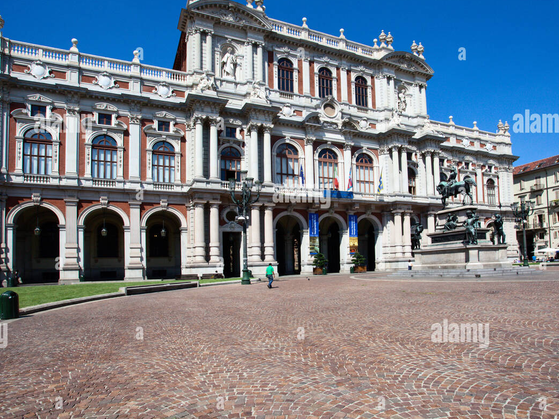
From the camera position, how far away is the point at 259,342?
662cm

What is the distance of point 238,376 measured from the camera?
4.79 meters

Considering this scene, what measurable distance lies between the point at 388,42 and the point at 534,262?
100 ft

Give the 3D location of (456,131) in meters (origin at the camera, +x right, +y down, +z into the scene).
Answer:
(20.97, -9.26, 44.15)

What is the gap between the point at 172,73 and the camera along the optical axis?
32106mm

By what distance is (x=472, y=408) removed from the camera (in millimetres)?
3483

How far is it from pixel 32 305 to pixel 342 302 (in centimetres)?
980

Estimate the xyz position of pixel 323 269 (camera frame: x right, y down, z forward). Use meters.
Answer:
(3.71, 5.08, 31.59)

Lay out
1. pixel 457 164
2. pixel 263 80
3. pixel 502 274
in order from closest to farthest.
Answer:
pixel 502 274 < pixel 263 80 < pixel 457 164

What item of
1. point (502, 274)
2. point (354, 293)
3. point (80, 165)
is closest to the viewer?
point (354, 293)

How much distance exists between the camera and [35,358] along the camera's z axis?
20.2 feet

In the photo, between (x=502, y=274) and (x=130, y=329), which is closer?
(x=130, y=329)

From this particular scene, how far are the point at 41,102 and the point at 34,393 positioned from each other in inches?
1130

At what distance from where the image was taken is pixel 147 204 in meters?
29.6

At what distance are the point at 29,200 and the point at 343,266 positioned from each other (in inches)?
986

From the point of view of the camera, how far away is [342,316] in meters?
8.89

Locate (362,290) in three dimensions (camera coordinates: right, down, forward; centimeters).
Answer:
(338, 330, 1525)

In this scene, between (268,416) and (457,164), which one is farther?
(457,164)

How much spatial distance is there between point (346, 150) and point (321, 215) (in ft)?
23.1

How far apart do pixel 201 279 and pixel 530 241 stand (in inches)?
2223

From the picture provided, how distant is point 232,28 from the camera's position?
3349 centimetres

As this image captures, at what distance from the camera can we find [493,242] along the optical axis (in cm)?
2324
